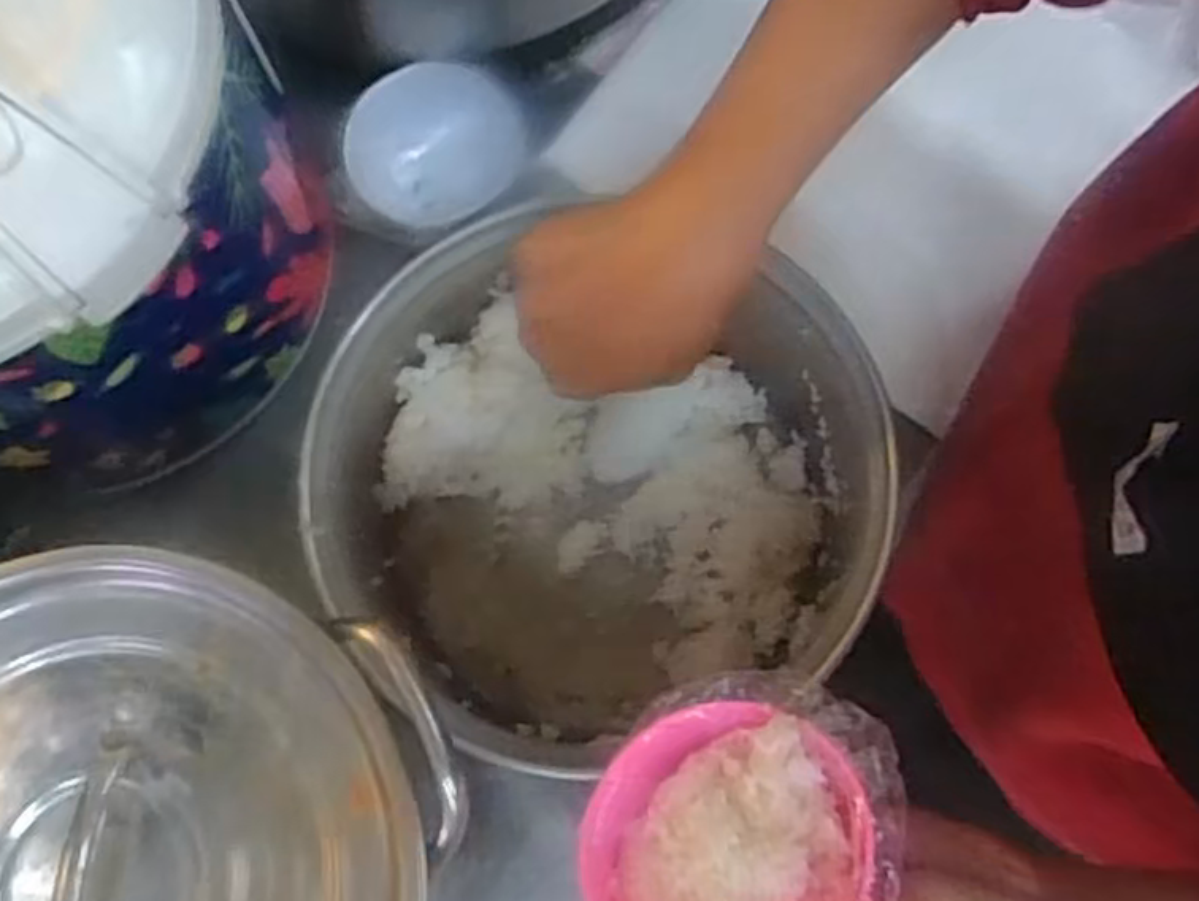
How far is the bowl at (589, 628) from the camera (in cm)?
48.0
